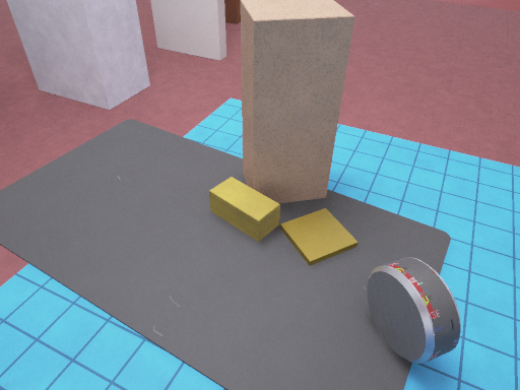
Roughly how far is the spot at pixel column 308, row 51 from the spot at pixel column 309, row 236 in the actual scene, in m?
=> Approximately 0.203 m.
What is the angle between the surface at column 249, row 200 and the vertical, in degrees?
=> Approximately 90 degrees.
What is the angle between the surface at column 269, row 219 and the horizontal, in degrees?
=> Approximately 89 degrees.
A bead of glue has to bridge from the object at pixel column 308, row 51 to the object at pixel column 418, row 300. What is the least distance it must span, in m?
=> Approximately 0.160 m.
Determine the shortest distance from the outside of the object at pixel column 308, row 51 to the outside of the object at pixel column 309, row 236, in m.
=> Approximately 0.027 m.
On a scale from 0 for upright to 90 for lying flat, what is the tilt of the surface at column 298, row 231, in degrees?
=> Approximately 90 degrees.
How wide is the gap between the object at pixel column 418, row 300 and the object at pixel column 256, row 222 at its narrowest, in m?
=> Approximately 0.134 m.
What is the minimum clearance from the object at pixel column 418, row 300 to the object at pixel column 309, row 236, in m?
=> Approximately 0.070 m.
